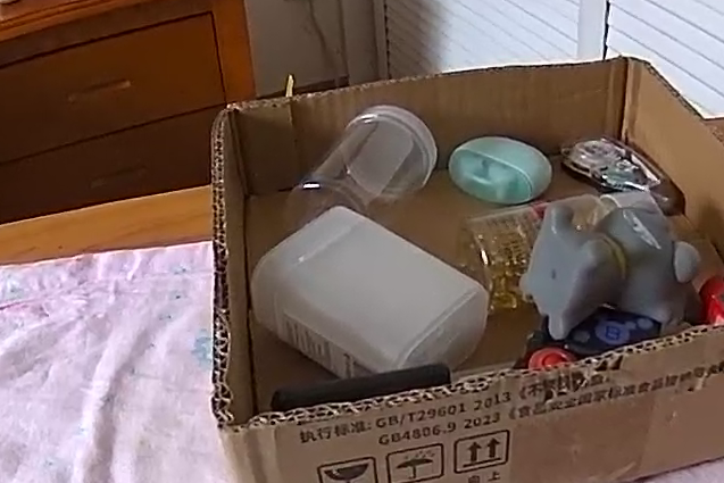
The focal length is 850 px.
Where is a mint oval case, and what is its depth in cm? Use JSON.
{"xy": [500, 169], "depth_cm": 45.6}
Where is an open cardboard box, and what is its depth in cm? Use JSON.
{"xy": [534, 469], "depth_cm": 30.5}
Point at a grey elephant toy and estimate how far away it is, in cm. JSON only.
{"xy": [600, 269], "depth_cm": 30.7}
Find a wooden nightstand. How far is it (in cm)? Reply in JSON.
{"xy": [91, 47], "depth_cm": 108.9}
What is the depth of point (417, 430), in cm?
28.1
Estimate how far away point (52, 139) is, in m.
1.157
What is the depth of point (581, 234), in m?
0.312
